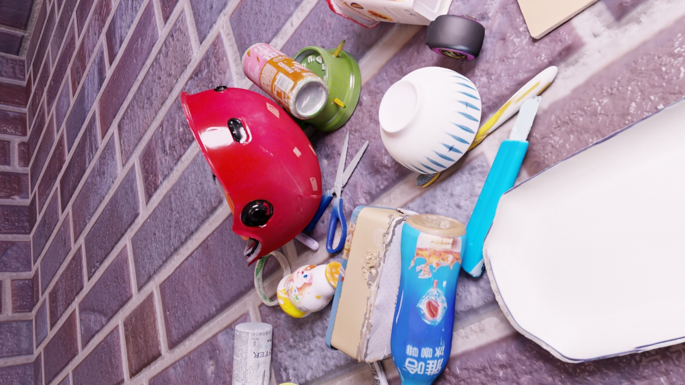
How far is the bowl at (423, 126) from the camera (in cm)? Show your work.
Endpoints: (429, 66), (429, 174)
Physical size: about 11.6 cm
Apparent size = 174 - 66 = 108 px
Focal length: about 490 px
Distance from the camera = focal length * physical size / apparent size = 490 * 11.6 / 108 = 52.6 cm
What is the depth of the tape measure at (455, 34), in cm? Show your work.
Endpoints: (427, 29), (482, 43)
Physical size: about 6.0 cm
Apparent size = sqrt((482 - 427)^2 + (43 - 29)^2) = 57 px
Distance from the camera = focal length * physical size / apparent size = 490 * 6.0 / 57 = 51.6 cm
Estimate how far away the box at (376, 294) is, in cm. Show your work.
Endpoints: (384, 207), (356, 360)
Physical size: about 17.5 cm
Apparent size = sqrt((384 - 356)^2 + (360 - 207)^2) = 156 px
Distance from the camera = focal length * physical size / apparent size = 490 * 17.5 / 156 = 55.0 cm
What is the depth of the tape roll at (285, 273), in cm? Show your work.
Endpoints: (281, 252), (262, 302)
Physical size: about 8.5 cm
Apparent size = sqrt((281 - 262)^2 + (302 - 252)^2) = 53 px
Distance from the camera = focal length * physical size / apparent size = 490 * 8.5 / 53 = 78.6 cm
